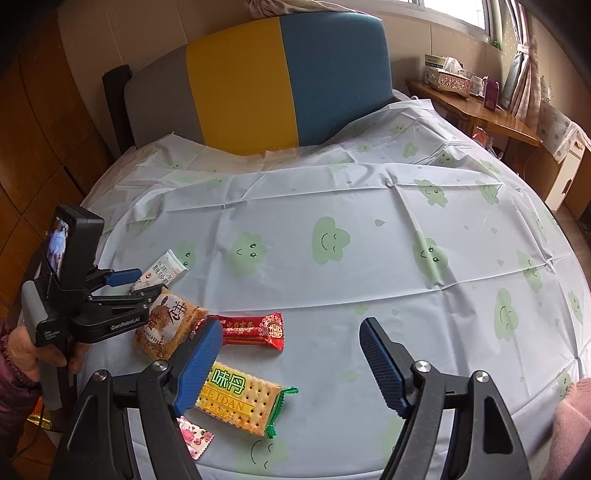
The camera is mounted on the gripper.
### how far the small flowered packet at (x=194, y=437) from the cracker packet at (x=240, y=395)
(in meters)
0.067 m

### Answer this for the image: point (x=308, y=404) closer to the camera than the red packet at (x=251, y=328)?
yes

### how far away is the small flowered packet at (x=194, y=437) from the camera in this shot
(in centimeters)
14.2 cm

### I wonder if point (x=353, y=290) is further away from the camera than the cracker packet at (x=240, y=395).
yes

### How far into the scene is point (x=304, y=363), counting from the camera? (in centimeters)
18.8 cm

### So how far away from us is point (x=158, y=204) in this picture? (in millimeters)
366 mm

